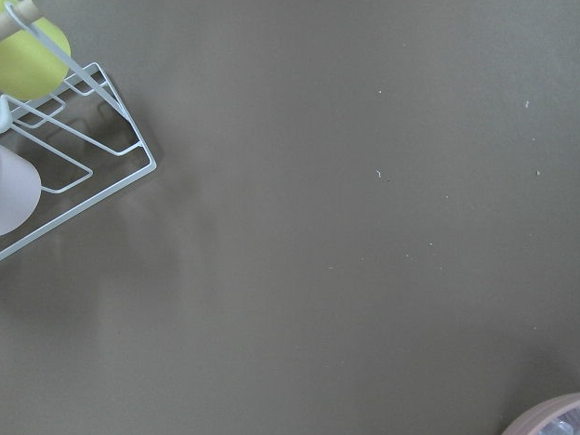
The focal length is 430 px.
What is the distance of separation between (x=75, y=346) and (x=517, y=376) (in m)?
0.417

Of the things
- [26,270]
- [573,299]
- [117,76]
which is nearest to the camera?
[573,299]

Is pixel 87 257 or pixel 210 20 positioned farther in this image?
pixel 210 20

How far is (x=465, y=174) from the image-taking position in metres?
0.426

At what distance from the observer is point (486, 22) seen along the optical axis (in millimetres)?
451

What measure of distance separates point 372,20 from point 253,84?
0.143 meters

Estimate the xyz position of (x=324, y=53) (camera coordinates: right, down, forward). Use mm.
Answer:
(37, -173, 456)

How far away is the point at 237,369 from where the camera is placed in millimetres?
407

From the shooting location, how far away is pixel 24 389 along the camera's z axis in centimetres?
41.5

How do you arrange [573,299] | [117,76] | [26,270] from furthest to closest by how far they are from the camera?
[117,76] → [26,270] → [573,299]

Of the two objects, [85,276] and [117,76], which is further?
[117,76]

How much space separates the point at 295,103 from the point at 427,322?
25.3cm

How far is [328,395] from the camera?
1.308ft

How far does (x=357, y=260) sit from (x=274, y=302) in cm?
8.9

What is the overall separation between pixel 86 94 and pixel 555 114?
47.8cm

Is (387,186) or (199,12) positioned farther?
(199,12)

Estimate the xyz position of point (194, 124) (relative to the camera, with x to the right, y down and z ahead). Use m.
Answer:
(-0.099, -0.097, 0.450)

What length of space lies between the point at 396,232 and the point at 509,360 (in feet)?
0.507

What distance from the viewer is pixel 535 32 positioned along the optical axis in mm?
446

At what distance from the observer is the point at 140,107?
17.98 inches

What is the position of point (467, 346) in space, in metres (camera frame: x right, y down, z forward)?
(0.165, 0.119, 0.399)

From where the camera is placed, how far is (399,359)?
0.401m

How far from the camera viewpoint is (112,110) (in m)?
0.455
